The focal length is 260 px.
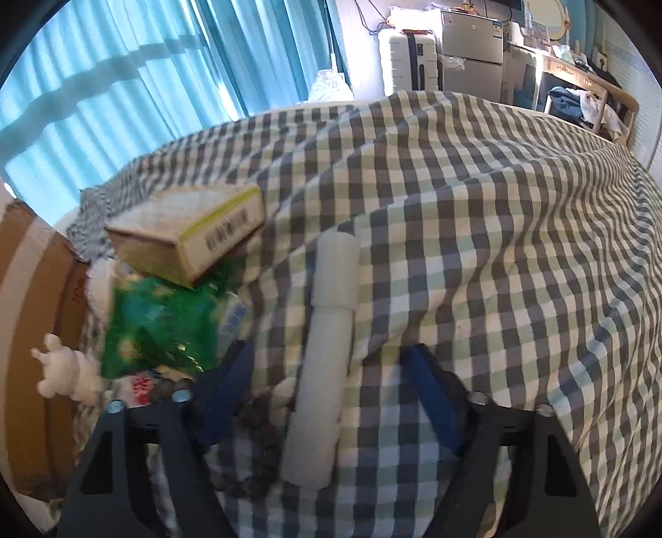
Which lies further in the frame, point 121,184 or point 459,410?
point 121,184

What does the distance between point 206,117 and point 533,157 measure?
1.859 metres

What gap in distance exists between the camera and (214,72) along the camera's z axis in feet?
4.067

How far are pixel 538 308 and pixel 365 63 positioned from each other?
1.861 metres

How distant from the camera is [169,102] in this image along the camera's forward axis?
3.263 ft

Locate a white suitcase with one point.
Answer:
(407,62)

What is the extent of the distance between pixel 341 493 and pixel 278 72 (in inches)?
81.55

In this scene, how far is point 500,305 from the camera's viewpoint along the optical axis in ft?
0.369

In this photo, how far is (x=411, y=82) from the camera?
1041 mm

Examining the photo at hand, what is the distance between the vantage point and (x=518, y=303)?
0.111 m

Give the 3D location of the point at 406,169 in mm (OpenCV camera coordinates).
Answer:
(52, -74, 158)

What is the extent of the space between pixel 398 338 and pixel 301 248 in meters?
0.070

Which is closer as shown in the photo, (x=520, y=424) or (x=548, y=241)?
(x=520, y=424)

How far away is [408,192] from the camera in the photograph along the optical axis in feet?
0.495

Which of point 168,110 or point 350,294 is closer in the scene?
point 350,294

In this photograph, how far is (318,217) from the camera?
152 mm

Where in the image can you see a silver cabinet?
(471, 41)

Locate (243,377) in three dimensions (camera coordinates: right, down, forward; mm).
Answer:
(-36, 41, 95)

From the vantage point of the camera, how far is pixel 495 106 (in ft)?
0.569
